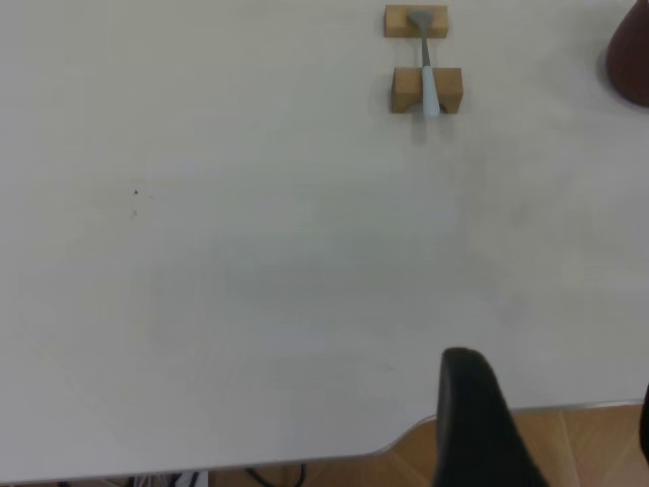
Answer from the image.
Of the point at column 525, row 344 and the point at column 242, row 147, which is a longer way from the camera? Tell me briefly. The more distant is the point at column 242, row 147.
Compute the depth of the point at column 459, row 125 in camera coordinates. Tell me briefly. Close to 22.6 inches.
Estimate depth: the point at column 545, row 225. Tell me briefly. Approximately 20.8 inches.
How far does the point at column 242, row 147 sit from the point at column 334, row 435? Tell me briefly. My estimate is 10.5 inches.
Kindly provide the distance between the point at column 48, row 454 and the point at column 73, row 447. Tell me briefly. Best guess: 0.7 inches.
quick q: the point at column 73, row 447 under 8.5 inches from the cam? No
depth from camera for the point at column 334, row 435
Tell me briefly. That's 17.9 inches.
